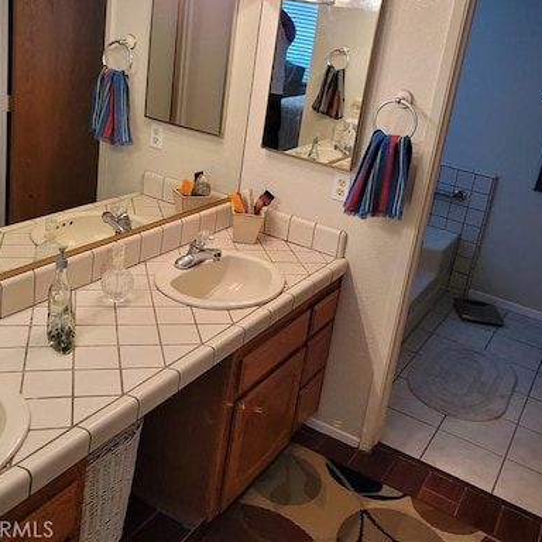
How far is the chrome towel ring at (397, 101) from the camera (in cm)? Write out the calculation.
Endpoints: (410, 92), (410, 138)
Physical span ≈ 17.0 cm
Apparent span = 138 - 92 = 46 px
Focal length ≈ 640 px
Depth = focal length * physical span / apparent span = 640 * 17.0 / 46 = 236.5 cm
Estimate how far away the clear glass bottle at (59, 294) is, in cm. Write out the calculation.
Endpoints: (61, 247), (60, 353)
Physical span ≈ 27.5 cm
Apparent span = sqrt((61 - 60)^2 + (353 - 247)^2) = 106 px
Depth = focal length * physical span / apparent span = 640 * 27.5 / 106 = 166.0 cm
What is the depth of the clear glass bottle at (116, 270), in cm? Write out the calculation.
Endpoints: (113, 245), (127, 300)
Physical span ≈ 17.8 cm
Apparent span = sqrt((127 - 113)^2 + (300 - 245)^2) = 57 px
Depth = focal length * physical span / apparent span = 640 * 17.8 / 57 = 199.9 cm
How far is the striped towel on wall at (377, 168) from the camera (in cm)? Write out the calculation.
Endpoints: (382, 129), (362, 218)
Physical span ≈ 33.2 cm
Apparent span = sqrt((382 - 362)^2 + (218 - 129)^2) = 91 px
Depth = focal length * physical span / apparent span = 640 * 33.2 / 91 = 233.5 cm
